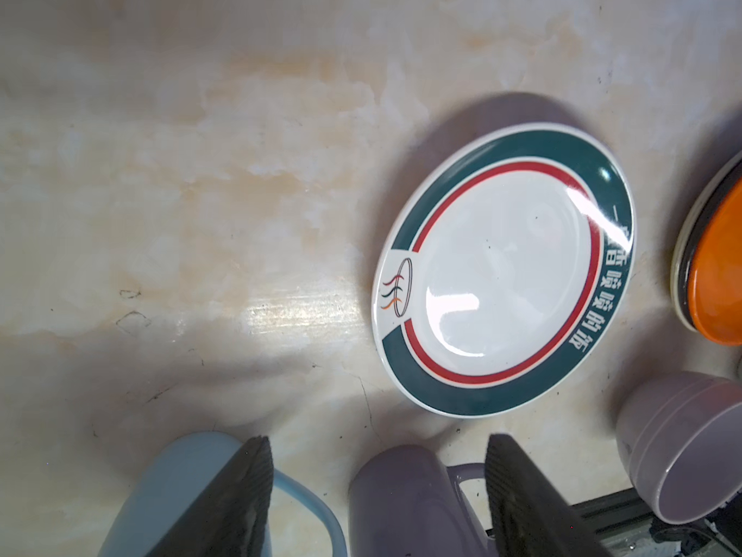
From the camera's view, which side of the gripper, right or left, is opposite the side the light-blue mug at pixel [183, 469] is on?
right
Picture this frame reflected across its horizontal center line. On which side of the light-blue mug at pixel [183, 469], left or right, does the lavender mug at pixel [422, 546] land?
right
